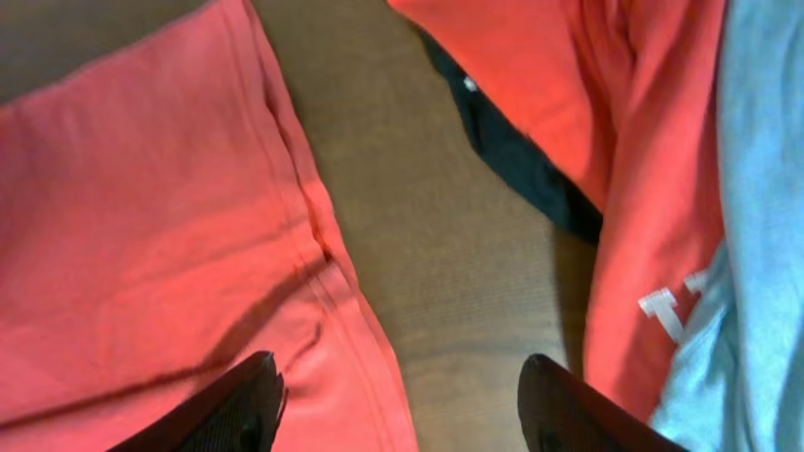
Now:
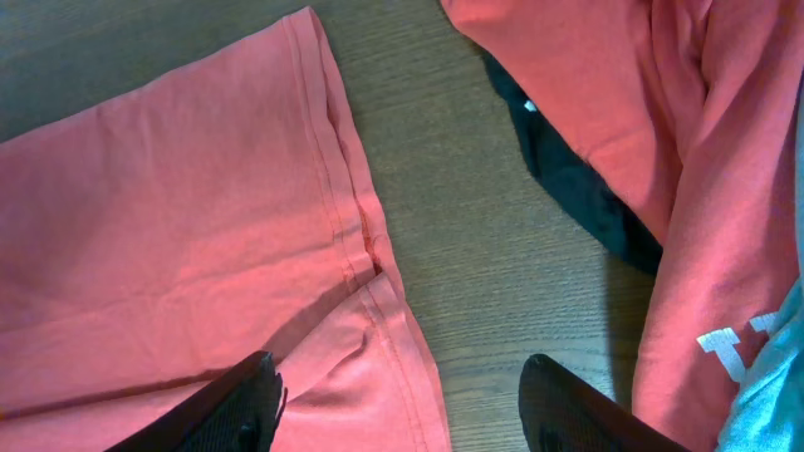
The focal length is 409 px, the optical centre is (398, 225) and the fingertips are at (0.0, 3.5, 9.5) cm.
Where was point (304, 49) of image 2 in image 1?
[237, 34]
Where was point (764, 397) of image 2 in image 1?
[699, 351]
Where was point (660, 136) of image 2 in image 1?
[595, 106]
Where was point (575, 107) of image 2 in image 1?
[514, 82]
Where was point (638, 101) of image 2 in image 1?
[573, 72]
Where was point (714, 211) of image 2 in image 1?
[647, 179]
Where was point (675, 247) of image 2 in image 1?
[614, 217]
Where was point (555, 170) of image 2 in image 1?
[498, 146]
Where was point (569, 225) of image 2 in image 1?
[516, 201]
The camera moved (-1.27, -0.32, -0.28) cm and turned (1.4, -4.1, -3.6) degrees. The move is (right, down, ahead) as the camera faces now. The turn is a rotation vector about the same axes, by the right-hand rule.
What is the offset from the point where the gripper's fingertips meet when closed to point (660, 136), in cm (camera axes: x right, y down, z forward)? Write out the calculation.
Match in image 1: (595, 106)
Lens distortion: small
Corrected for the turn = (595, 106) rotated by (-1.4, 4.1, 3.6) degrees = (638, 126)
Shift in x = 638 - 660 = -22 px
Pixels from centre = 638 - 398 = 240 px
Depth = (focal length * move right - pixels from centre * move ahead) / shift = (409 * (-1.27) - 240 * (-0.28)) / (-22) = (-519.43 - (-67.2)) / (-22) = -452.23 / (-22) = 20.6 cm
Right of the camera ~ 13.4 cm
Down from the camera ~ -4.5 cm
Offset = (right, down, depth) - fingertips = (13.4, -4.5, 20.6) - (0.0, 3.5, 9.5) = (13.4, -8.0, 11.1) cm
Between the fingers? no
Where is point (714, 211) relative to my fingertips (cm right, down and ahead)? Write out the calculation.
Match in image 1: (647, 179)
Lens distortion: small, but the shift is too small to rely on once the turn is undone
Depth ~ 17.3 cm
Right of the camera = (x - centre x) * depth / focal length = (714 - 398) * 17.3 / 409 = 13.4 cm
Down from the camera = (y - centre y) * depth / focal length = (211 - 225) * 17.3 / 409 = -0.6 cm
Offset = (right, down, depth) - fingertips = (13.4, -0.6, 17.3) - (0.0, 3.5, 9.5) = (13.4, -4.1, 7.8) cm
Between the fingers? no
